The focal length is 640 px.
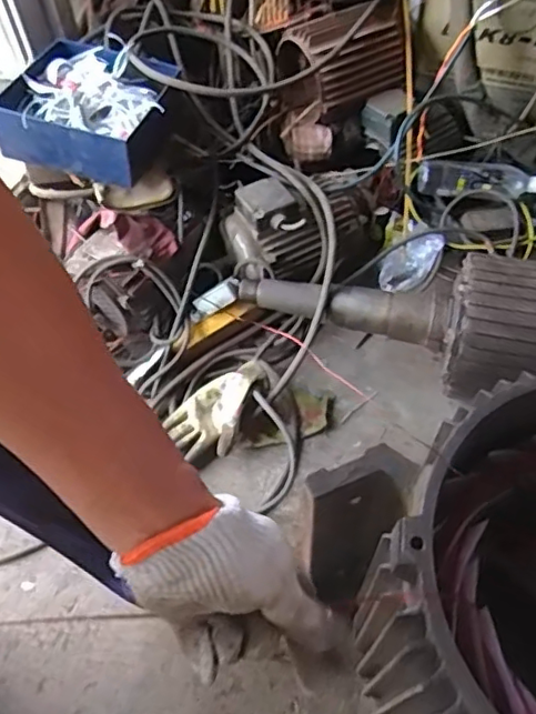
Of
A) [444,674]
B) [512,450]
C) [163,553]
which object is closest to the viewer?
[163,553]

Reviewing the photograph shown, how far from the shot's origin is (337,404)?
1094 mm

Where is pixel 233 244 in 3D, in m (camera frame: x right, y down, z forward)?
(-0.057, -0.199, 1.117)

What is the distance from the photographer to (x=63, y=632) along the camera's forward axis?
0.908 meters

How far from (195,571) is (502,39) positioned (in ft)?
3.936

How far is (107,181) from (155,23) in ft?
1.375

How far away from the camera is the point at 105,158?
101.1 cm

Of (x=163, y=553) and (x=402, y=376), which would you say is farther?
(x=402, y=376)

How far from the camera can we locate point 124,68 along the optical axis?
112.8 cm

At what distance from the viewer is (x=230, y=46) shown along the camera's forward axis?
47.94 inches

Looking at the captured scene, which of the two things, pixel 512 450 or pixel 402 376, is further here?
pixel 402 376

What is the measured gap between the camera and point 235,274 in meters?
1.137

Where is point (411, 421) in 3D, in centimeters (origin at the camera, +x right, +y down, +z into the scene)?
(24.3, 10.6, 105.9)

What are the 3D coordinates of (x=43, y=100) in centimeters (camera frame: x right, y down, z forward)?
(-36.7, -42.6, 106.1)

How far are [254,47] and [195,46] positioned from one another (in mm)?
117

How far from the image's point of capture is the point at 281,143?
1.249m

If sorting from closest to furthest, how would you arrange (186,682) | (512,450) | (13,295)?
(13,295), (512,450), (186,682)

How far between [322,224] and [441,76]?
1.234 ft

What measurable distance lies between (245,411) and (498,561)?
1.431ft

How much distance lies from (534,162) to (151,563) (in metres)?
1.203

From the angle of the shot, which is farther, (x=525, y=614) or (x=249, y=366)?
(x=249, y=366)

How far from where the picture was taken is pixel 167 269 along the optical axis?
1.082 m

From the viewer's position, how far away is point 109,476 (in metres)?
0.354
